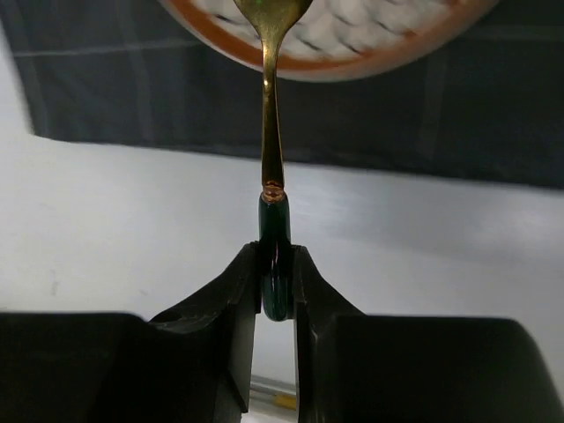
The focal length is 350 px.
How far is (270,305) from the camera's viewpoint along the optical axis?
0.135 metres

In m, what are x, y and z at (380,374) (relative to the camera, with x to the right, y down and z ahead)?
(0.008, 0.014, 0.030)

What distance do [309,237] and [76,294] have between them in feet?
0.937

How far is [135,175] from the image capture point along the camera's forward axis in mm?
286

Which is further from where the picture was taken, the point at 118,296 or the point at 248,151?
the point at 118,296

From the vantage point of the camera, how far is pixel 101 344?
3.2 cm

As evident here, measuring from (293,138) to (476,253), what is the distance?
0.144 meters

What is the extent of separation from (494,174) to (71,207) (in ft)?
1.137

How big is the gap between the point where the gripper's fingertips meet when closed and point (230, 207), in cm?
13.0

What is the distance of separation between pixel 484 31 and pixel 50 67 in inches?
11.47

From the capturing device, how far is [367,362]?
0.031m

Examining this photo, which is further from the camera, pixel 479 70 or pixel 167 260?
pixel 167 260

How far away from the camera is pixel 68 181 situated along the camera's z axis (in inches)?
12.22

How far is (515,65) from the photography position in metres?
0.173

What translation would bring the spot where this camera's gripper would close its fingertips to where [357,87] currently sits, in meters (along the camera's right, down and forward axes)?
(0.044, -0.088, 0.048)

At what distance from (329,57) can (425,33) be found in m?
0.048

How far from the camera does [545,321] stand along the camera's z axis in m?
0.236

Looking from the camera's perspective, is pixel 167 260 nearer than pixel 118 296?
Yes

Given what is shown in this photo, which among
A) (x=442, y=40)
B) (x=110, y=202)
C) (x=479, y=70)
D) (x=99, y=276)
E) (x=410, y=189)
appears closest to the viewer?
(x=442, y=40)

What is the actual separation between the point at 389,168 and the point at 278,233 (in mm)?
106

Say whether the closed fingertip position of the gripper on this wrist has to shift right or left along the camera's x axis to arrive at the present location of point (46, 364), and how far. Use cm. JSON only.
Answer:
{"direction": "left", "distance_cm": 1.6}

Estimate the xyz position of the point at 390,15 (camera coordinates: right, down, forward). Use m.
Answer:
(0.051, -0.098, 0.174)

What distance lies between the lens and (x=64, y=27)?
24.2cm

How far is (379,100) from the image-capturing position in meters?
0.196

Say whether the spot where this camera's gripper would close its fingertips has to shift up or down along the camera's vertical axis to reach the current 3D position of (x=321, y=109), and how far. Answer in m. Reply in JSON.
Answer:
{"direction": "up", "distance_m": 0.079}

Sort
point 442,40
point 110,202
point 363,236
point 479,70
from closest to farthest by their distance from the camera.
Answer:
1. point 442,40
2. point 479,70
3. point 363,236
4. point 110,202

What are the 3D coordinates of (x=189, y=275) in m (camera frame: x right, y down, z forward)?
(-0.092, 0.061, 0.316)
